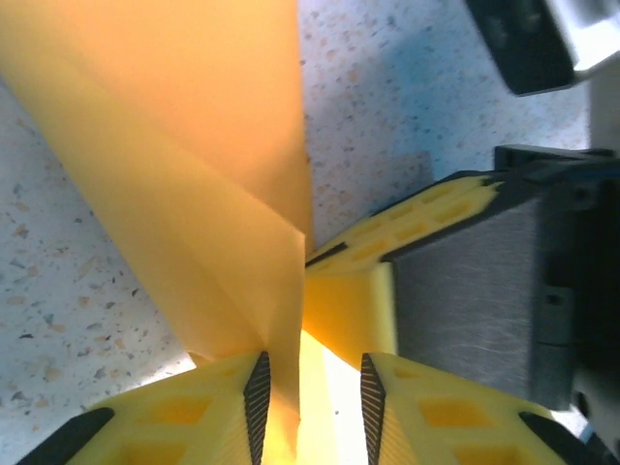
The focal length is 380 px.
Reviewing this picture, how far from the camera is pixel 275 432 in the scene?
4.58 inches

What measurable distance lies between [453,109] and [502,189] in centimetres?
7.5

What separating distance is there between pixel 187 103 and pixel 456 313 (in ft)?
0.28

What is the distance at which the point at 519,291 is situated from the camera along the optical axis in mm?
85

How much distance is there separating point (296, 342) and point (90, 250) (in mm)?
60

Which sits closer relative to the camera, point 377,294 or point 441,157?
point 377,294

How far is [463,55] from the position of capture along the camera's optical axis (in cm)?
15.5

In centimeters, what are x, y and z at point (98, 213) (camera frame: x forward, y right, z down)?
(9.0, -5.1, -0.4)

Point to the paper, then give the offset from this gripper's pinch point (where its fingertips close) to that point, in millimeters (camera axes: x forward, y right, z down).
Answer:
(194, 145), offset (8, -32, -57)

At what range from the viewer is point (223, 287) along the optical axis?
10.1cm

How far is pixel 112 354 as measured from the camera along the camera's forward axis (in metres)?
0.10

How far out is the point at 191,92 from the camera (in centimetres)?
9.9

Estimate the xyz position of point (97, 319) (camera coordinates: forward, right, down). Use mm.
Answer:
(93, -53, 22)

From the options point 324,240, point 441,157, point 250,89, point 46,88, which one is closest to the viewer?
point 46,88

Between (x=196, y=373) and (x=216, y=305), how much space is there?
27 mm

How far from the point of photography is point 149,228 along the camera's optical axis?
0.306ft

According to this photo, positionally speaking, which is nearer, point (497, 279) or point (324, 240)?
point (497, 279)

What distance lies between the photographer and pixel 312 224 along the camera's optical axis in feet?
0.41
